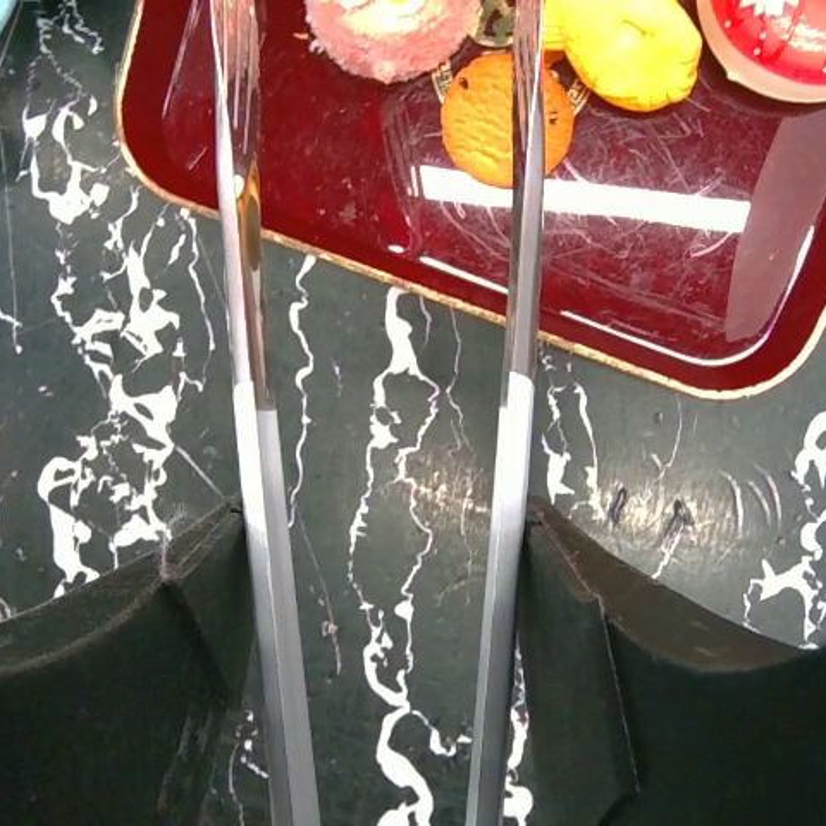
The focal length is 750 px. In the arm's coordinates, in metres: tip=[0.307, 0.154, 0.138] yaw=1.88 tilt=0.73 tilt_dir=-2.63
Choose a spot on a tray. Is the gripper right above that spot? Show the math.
Tray: pixel (715, 197)
Spot straight below the gripper: (459, 415)
Offset right in the picture: about 0.085 m
Offset up in the picture: about 0.075 m
Picture right, in the arm's axes = (cos(yaw), sin(yaw)) = (cos(1.88), sin(1.88)) = (-0.304, 0.953)
Picture up, in the arm's axes = (-sin(yaw), cos(yaw)) = (-0.953, -0.304)
Move = offset right * picture right + offset up * picture up = 0.085 * (-0.304, 0.953) + 0.075 * (-0.953, -0.304) = (-0.097, 0.058) m
Goal = tip + move = (0.307, 0.154) + (-0.097, 0.058) = (0.210, 0.212) m
Length of the move = sqrt((-0.097)^2 + 0.058^2) = 0.113 m
Lined up (within 0.02 m)? 0.113 >= 0.02, so no
